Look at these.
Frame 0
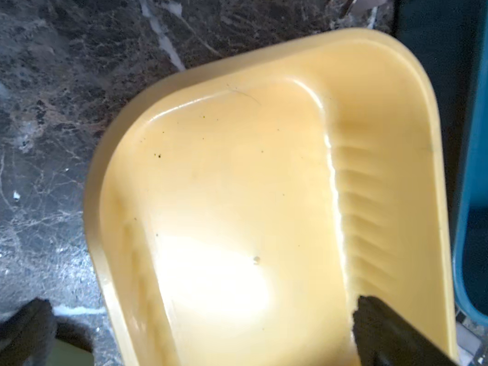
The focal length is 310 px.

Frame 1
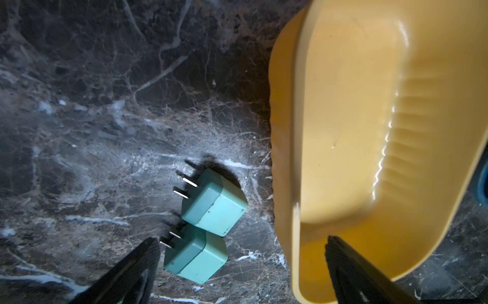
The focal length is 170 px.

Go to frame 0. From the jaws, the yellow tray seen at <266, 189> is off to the right as seen in the photo.
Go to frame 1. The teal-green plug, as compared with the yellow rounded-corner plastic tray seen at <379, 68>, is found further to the left in the image.
